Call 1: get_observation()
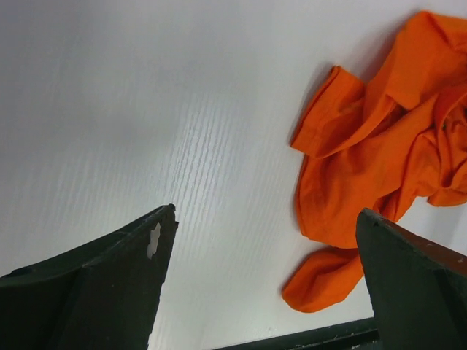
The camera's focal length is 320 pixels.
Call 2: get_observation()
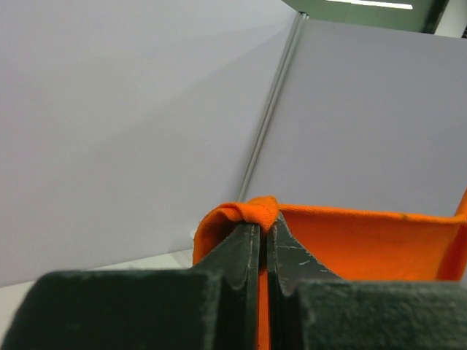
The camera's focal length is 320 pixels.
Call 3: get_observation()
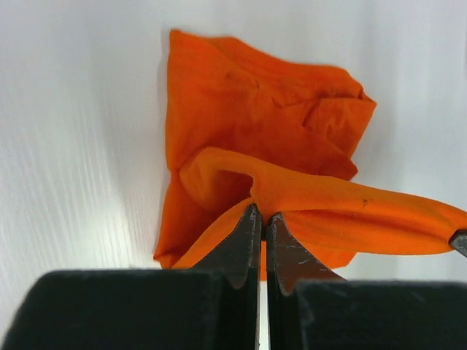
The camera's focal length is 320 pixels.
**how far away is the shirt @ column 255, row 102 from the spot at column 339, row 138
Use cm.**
10.9

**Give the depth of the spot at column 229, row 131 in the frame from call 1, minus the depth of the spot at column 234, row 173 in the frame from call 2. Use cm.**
-98.9

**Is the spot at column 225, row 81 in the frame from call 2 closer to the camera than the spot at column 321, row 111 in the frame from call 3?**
No.

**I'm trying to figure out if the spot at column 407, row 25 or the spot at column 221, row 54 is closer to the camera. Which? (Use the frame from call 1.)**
spot at column 221, row 54

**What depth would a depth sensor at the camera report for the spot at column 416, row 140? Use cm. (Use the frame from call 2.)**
85.7

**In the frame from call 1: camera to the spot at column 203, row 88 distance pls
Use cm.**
21.3

